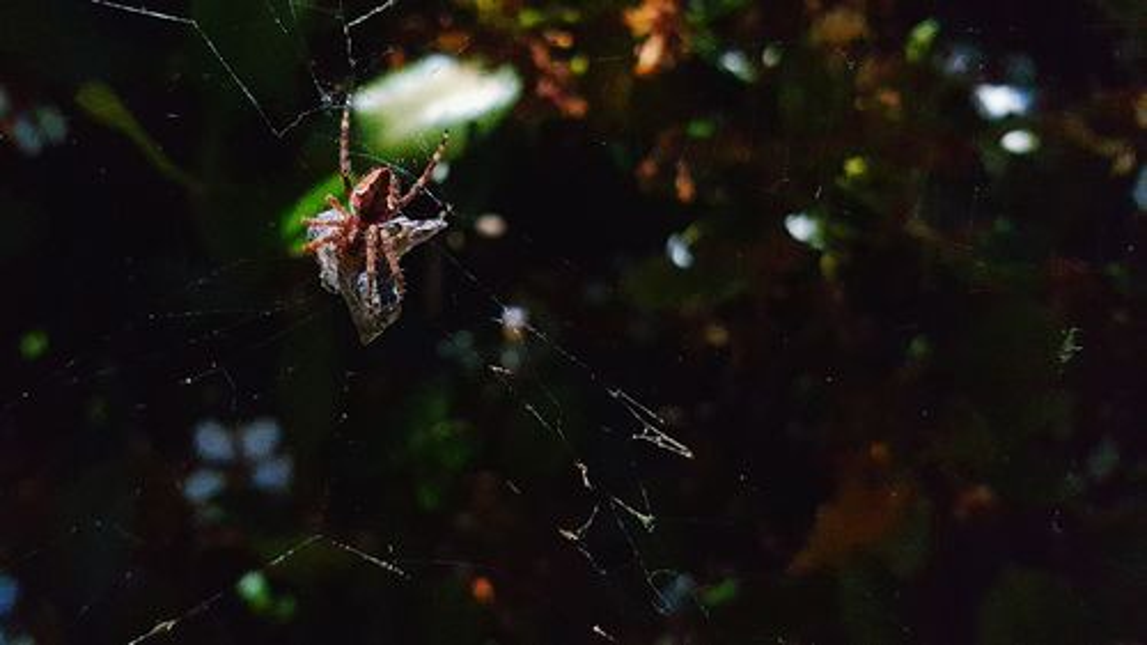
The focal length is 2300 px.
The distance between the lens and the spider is 0.269 m.
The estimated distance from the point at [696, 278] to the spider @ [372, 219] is 0.045 m.
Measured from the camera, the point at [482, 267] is 0.245 m away.
